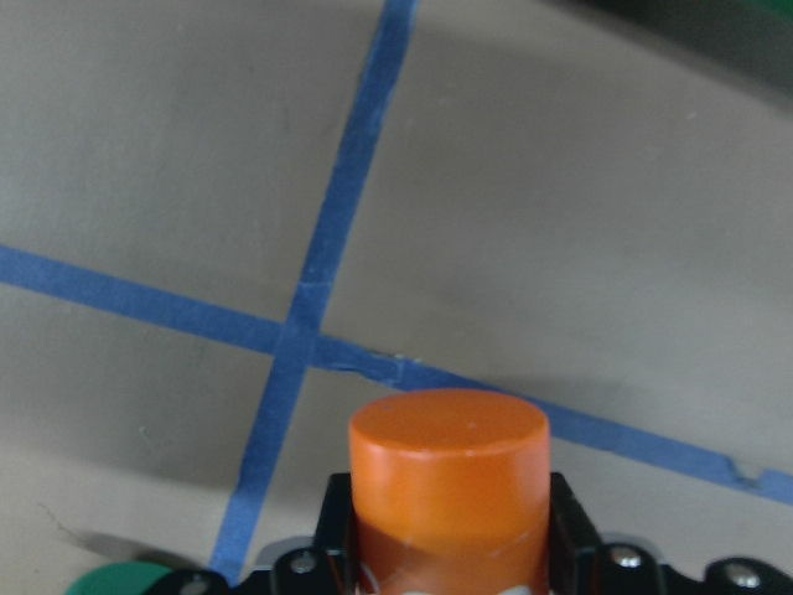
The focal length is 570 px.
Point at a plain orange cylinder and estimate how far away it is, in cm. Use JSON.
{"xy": [450, 464], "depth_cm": 12.0}
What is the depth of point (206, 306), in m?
0.166
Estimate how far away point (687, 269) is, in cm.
18.1
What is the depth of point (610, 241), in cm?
17.7
